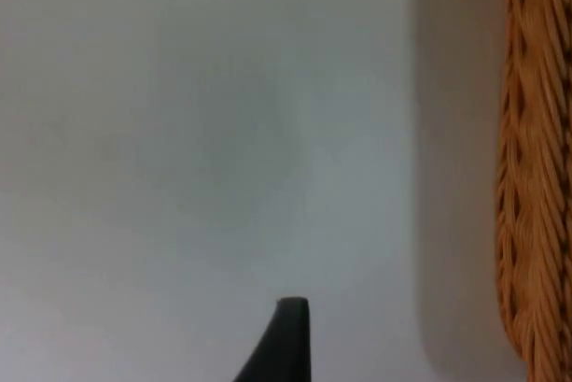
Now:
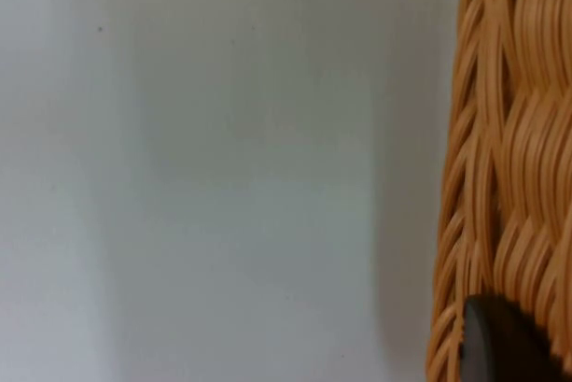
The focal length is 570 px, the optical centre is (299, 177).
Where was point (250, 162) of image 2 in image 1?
[235, 259]
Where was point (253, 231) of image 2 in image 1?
[249, 311]
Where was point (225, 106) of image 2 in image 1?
[206, 223]
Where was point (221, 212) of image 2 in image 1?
[220, 302]
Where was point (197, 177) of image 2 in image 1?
[195, 279]
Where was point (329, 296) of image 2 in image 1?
[329, 353]
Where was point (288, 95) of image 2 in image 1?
[256, 202]
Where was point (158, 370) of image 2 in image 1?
out of view
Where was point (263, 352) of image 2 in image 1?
out of view
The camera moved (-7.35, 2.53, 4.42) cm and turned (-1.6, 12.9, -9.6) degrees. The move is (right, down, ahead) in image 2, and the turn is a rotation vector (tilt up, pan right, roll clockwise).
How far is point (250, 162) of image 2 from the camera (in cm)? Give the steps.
In image 1: (235, 259)
Lens distortion: small
With the camera's turn undone = (235, 259) rotated by (1.6, -12.9, 9.6) degrees = (88, 223)
Shift in x = 88 - 250 = -162 px
Pixels from centre = 88 - 299 = -211 px
Depth = (focal length × move right - pixels from centre × move ahead) / shift = (570 × (-7.35) - (-211) × 4.42) / (-162) = (-4189.5 - (-932.62)) / (-162) = -3256.88 / (-162) = 20.1 cm
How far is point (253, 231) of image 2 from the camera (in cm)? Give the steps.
In image 1: (249, 311)
Lens distortion: small
With the camera's turn undone = (249, 311) rotated by (1.6, -12.9, 9.6) degrees = (94, 279)
Shift in x = 94 - 253 = -159 px
Pixels from centre = 94 - 299 = -205 px
Depth = (focal length × move right - pixels from centre × move ahead) / shift = (570 × (-7.35) - (-205) × 4.42) / (-159) = (-4189.5 - (-906.1)) / (-159) = -3283.4 / (-159) = 20.7 cm
